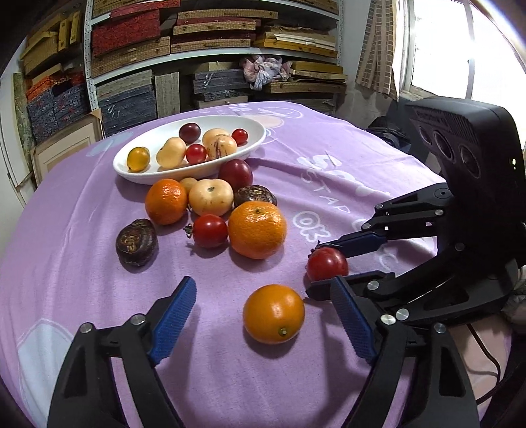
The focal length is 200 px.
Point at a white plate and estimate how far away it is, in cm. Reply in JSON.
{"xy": [154, 139], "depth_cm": 33.2}
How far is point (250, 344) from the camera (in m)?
0.115
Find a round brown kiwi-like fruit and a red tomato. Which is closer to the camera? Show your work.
Round brown kiwi-like fruit: pixel (254, 192), depth ≈ 19.4 cm
Red tomato: pixel (325, 263), depth ≈ 13.2 cm
Depths: 13.2 < 19.4
Answer: red tomato
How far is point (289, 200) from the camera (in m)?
0.220
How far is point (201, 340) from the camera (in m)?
0.115
